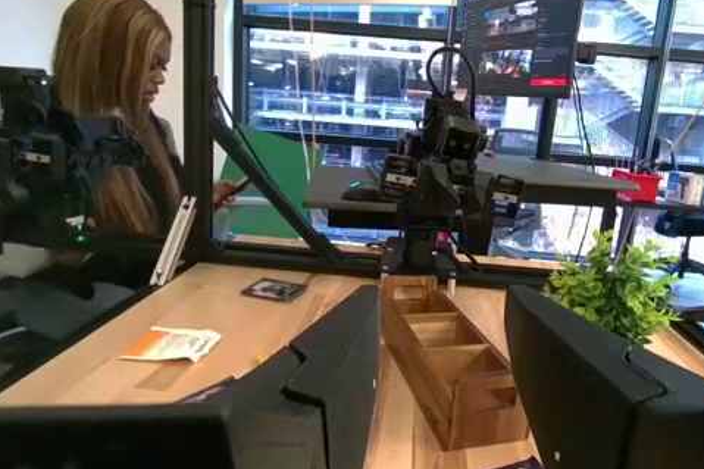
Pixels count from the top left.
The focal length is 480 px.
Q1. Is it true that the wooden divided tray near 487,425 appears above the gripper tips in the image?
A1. No.

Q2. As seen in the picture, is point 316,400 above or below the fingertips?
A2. In the picture, point 316,400 is below the fingertips.

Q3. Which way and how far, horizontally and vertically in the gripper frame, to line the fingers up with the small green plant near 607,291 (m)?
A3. In the end effector's frame, pointing the fingers straight at the small green plant near 607,291 calls for a shift of 0.174 m right and 0.159 m down.

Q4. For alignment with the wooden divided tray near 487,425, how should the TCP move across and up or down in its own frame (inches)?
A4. The sideways and vertical offset from the gripper's axis to the wooden divided tray near 487,425 is 2.2 in right and 9.3 in down.

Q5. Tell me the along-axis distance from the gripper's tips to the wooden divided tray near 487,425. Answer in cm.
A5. Projected onto the approach axis, the distance from the fingertips to the wooden divided tray near 487,425 comes to 21.0 cm.

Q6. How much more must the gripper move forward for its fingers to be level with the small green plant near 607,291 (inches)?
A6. Moving straight along its axis, the tool tip reaches the level of the small green plant near 607,291 after 11.5 in.

